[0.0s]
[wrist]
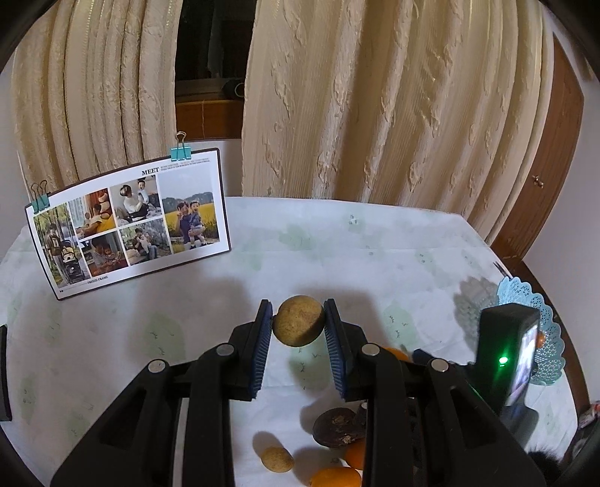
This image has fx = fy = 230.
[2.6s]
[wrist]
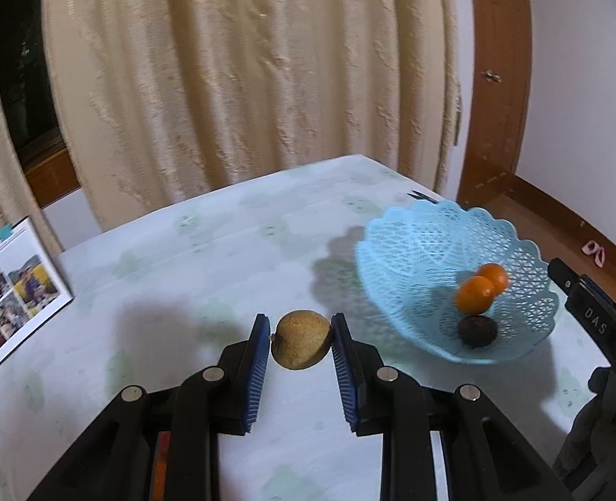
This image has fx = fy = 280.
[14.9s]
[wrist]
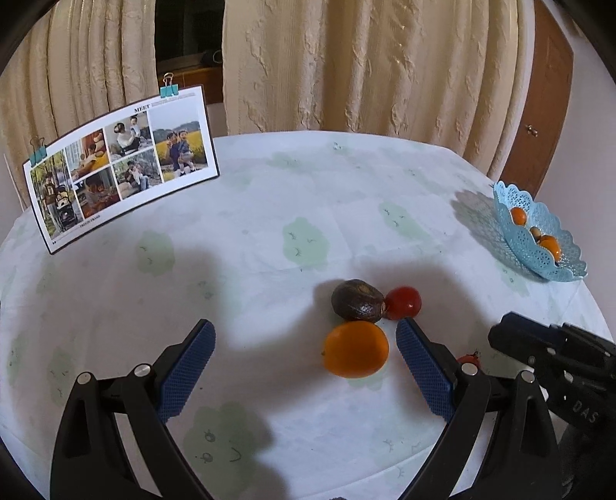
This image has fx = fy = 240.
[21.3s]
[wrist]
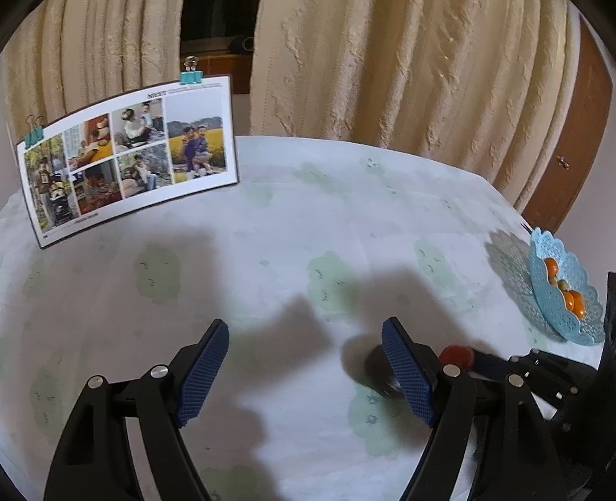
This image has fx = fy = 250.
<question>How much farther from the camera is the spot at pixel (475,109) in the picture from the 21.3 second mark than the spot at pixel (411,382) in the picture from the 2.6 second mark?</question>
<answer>489 millimeters</answer>
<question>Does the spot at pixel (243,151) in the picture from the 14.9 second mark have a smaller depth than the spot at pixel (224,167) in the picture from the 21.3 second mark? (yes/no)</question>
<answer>no</answer>
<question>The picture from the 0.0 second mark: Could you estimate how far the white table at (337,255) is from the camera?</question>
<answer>340 millimeters</answer>
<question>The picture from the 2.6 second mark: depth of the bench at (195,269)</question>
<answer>322 millimeters</answer>
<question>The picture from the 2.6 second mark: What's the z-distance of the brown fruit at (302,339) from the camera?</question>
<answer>108 millimeters</answer>
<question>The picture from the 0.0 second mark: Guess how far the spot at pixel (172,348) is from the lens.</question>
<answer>197 millimeters</answer>
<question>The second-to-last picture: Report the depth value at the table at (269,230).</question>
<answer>236 millimeters</answer>
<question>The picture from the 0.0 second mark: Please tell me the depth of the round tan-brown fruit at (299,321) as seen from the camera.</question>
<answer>108 millimeters</answer>
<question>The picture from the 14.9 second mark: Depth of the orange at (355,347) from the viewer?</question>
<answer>127 millimeters</answer>
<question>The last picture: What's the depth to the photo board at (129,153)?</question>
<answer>203 millimeters</answer>
